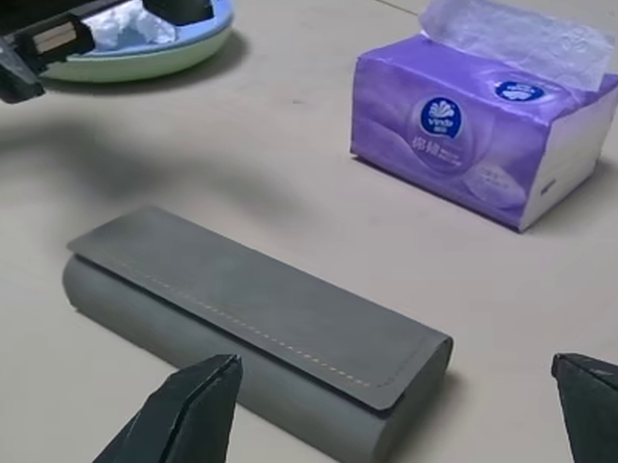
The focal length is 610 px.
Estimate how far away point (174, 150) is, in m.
0.371
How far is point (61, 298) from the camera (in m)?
0.263
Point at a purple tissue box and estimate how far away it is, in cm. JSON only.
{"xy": [490, 137], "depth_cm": 30.2}
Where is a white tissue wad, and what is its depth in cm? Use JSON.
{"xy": [563, 51], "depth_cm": 30.9}
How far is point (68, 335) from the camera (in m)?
0.246
